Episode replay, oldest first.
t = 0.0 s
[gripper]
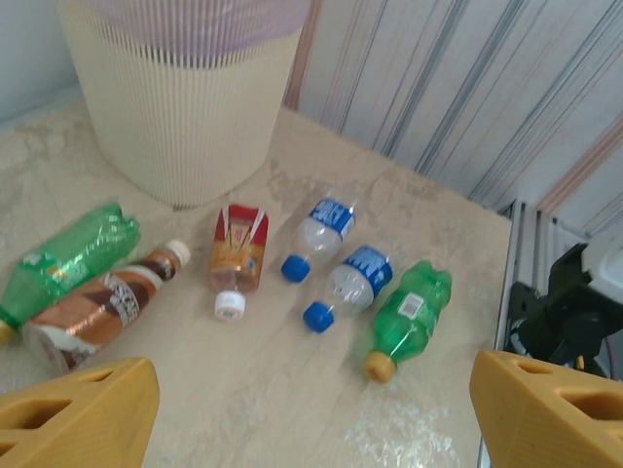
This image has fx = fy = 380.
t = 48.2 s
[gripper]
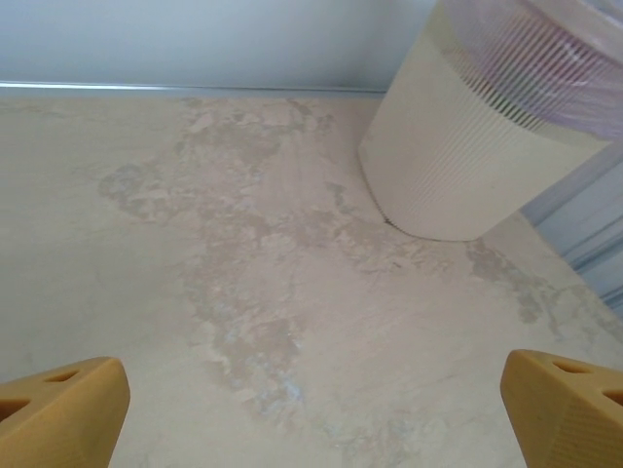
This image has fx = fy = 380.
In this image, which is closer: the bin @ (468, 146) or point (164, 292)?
Point (164, 292).
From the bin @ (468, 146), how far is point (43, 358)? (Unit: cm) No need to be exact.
44 centimetres.
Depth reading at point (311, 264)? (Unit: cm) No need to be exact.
42 centimetres.
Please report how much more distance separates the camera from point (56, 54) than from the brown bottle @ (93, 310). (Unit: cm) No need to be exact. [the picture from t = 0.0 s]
29 centimetres.
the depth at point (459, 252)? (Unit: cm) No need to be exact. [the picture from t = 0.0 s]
57 centimetres.
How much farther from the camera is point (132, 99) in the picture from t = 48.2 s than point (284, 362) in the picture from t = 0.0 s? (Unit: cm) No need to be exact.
8 centimetres.
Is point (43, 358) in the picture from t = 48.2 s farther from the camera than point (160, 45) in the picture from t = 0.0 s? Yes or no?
No.
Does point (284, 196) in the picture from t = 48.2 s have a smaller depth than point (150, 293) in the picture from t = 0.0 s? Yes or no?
No.
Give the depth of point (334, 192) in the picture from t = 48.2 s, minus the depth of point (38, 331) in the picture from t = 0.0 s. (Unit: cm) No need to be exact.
22 centimetres.
